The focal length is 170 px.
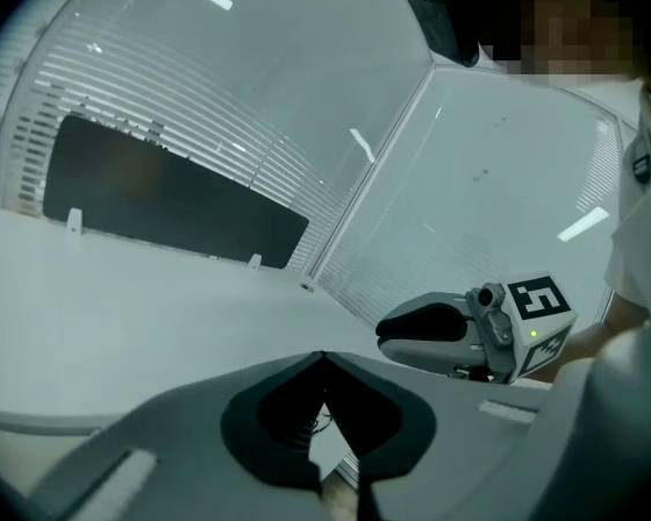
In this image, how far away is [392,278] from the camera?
717 mm

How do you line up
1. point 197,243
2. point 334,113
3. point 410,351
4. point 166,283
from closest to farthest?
point 410,351, point 166,283, point 197,243, point 334,113

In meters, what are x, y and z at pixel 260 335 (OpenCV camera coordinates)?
(-0.144, 0.166, 0.358)

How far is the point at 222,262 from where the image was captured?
1.724 ft

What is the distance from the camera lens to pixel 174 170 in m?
0.326

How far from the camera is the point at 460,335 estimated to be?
131 mm

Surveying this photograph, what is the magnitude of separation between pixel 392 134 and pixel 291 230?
727mm

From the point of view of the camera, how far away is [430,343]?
129mm

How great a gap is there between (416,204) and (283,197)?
56.4 cm

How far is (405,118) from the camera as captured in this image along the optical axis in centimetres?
76.0

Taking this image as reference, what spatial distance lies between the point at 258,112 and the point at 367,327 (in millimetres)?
857

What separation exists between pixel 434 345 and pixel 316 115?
704 mm

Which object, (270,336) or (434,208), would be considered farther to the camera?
(434,208)

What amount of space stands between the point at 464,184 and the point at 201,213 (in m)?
0.971

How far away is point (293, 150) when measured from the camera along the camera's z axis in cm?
53.3

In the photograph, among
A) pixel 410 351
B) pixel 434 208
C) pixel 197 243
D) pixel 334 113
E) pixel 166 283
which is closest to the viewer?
pixel 410 351

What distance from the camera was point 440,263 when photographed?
2.071 ft

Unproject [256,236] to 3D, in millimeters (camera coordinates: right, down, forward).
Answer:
(-235, -83, 574)

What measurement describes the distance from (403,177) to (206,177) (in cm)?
79.3

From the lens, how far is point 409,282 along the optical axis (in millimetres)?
679

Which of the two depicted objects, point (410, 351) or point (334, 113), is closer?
point (410, 351)

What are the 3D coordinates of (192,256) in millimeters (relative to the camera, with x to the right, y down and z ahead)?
(-391, -15, 446)

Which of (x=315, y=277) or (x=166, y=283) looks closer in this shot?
(x=166, y=283)
